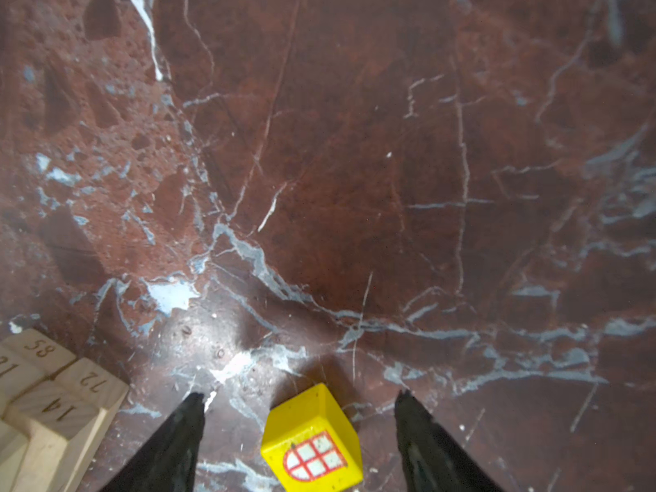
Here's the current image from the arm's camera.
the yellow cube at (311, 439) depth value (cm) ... 10
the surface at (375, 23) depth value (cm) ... 10
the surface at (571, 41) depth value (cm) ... 10
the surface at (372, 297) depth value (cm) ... 11
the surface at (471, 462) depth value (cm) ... 7
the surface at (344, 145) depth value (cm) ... 10
